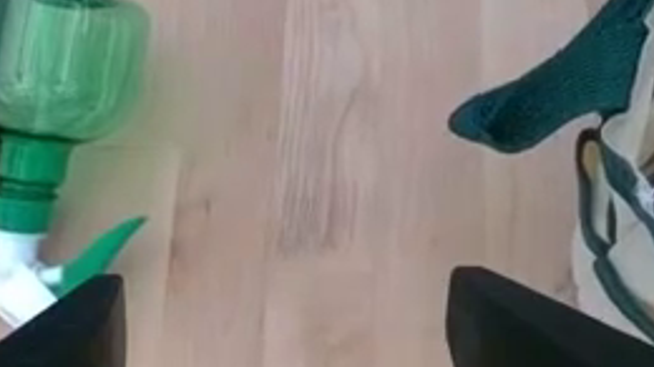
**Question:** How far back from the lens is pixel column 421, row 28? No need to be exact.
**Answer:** Depth: 397 mm.

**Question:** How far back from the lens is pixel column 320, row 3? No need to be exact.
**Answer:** Depth: 407 mm.

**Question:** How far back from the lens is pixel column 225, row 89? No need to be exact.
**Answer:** Depth: 399 mm.

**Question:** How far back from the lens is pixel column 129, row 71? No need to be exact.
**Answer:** Depth: 367 mm.

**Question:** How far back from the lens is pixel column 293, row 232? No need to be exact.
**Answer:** Depth: 374 mm.

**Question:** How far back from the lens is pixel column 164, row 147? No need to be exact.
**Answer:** Depth: 393 mm.

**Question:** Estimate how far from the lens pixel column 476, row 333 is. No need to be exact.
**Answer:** The depth is 100 mm.

